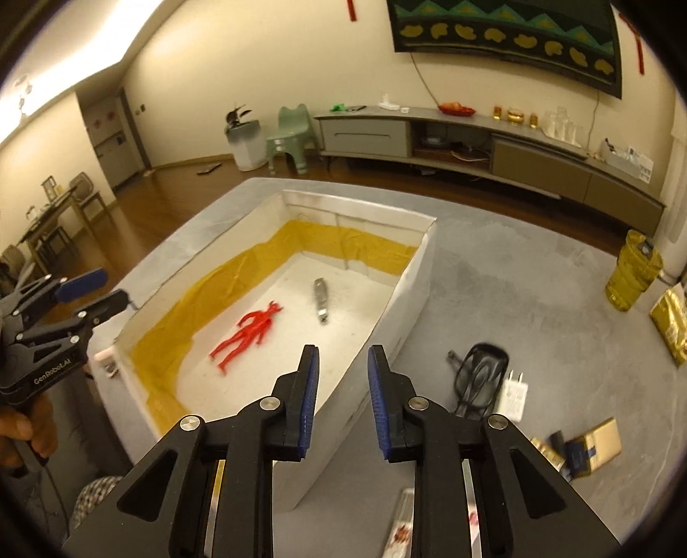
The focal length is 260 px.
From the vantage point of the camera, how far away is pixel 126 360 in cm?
20.2

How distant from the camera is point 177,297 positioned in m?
0.277

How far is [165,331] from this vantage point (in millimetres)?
272

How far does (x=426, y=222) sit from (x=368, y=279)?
0.465 feet

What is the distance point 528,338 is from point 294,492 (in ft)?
1.015

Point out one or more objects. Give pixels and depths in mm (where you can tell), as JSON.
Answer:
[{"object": "white container", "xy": [412, 301]}, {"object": "metal nail clipper", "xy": [320, 298], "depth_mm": 353}, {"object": "white charger", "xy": [515, 393], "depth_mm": 208}, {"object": "black mouse", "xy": [483, 374], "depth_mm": 228}, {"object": "grey bench", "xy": [537, 301], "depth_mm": 300}]

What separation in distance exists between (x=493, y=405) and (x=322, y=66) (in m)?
2.171

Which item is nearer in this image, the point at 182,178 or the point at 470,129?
the point at 470,129

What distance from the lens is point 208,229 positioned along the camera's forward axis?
58.1 cm

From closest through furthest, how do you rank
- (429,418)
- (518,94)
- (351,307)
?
(429,418)
(351,307)
(518,94)

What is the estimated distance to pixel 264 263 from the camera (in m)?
0.380

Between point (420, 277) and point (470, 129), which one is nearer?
point (420, 277)

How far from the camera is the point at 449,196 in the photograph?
140.5cm

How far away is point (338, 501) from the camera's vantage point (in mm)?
185

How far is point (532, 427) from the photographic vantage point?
0.193m

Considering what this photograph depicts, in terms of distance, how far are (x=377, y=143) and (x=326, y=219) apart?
1.385 meters

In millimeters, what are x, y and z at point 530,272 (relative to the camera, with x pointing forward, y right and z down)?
(337, 299, -18)

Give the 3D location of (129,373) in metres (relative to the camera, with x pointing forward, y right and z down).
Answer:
(0.184, -0.202, 0.086)
